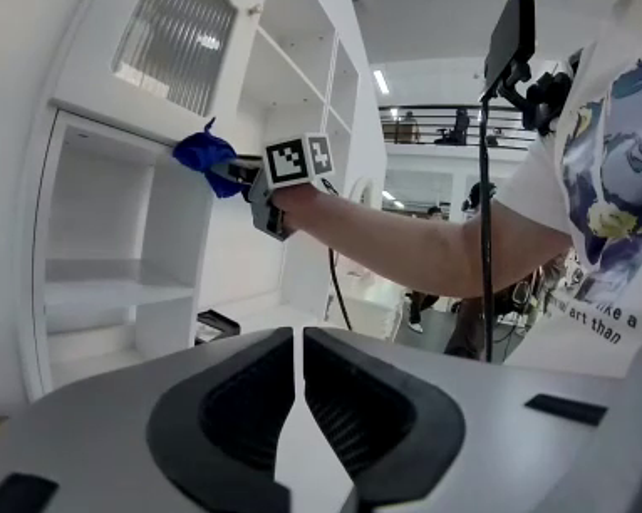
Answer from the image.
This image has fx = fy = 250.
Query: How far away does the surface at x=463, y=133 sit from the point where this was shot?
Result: 4.679 metres.
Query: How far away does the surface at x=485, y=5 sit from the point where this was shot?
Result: 2.719 metres.
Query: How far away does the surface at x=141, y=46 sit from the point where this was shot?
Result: 0.219 metres.
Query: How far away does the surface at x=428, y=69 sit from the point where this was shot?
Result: 4.543 metres.
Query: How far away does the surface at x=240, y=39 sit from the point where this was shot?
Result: 0.349 metres.
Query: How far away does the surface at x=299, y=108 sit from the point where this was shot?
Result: 0.759 metres.
